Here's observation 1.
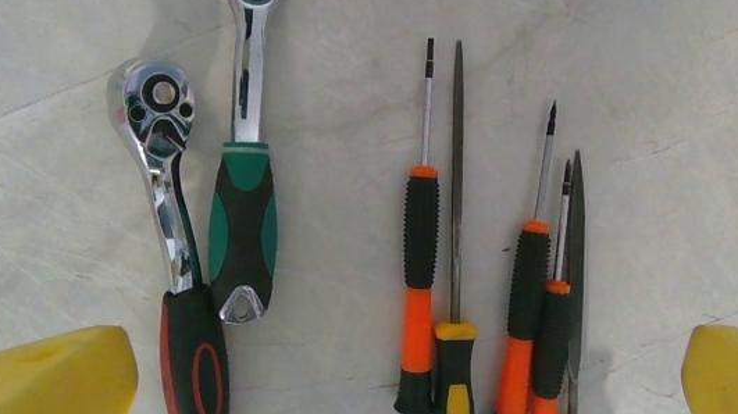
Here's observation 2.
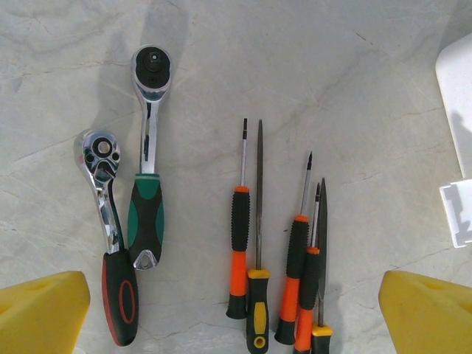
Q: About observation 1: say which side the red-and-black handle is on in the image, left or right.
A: Left.
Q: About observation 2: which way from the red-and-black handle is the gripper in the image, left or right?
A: Right.
